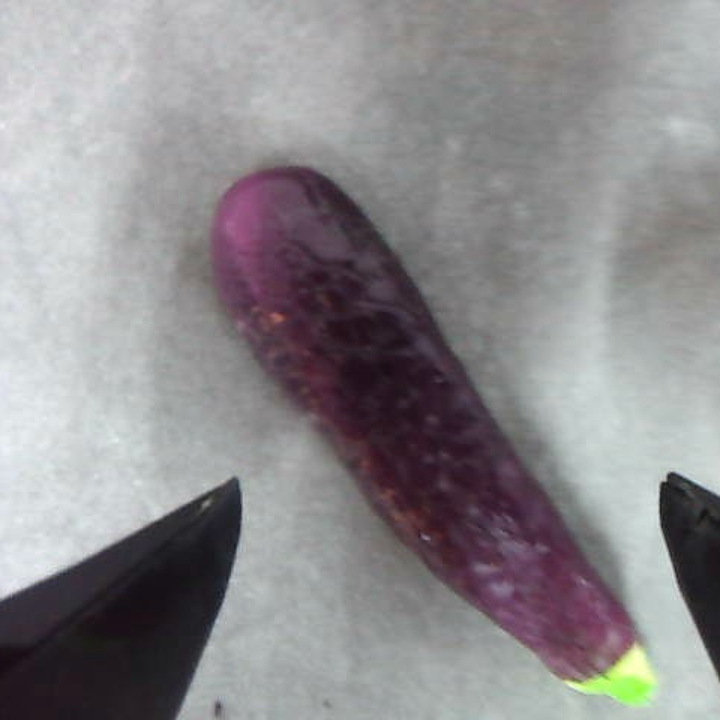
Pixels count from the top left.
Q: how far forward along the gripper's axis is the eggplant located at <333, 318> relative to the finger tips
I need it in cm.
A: Close to 3.6 centimeters.
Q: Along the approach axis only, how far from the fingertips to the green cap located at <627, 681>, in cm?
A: 2.7 centimeters along the approach axis.
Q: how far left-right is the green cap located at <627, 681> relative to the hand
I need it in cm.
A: 4.7 centimeters right.
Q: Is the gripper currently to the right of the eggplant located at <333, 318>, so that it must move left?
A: Yep
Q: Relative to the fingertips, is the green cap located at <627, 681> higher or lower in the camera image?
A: In the camera image, the green cap located at <627, 681> appears lower than the fingertips.
